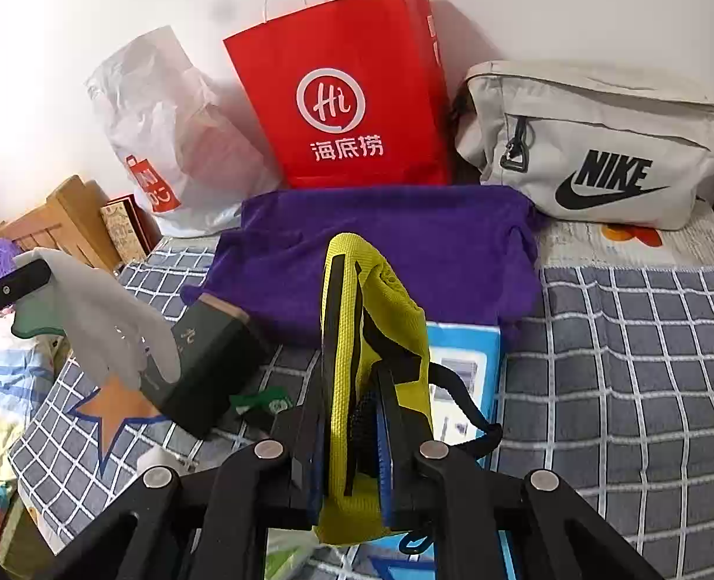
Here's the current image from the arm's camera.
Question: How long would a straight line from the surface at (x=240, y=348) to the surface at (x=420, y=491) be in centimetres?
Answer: The vector from the surface at (x=240, y=348) to the surface at (x=420, y=491) has a length of 27.2 centimetres.

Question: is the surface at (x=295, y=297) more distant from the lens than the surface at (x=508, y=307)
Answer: Yes

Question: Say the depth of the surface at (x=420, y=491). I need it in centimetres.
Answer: From the look of it, the surface at (x=420, y=491) is 7.0 centimetres from the camera.

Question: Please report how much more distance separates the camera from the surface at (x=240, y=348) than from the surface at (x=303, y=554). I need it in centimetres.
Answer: Behind the surface at (x=303, y=554), at a greater camera distance, sits the surface at (x=240, y=348), by 11.6 centimetres.

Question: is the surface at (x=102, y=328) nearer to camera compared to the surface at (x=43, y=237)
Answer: Yes

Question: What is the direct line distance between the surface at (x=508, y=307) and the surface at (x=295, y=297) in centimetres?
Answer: As the crow flies, the surface at (x=508, y=307) to the surface at (x=295, y=297) is 22.3 centimetres.

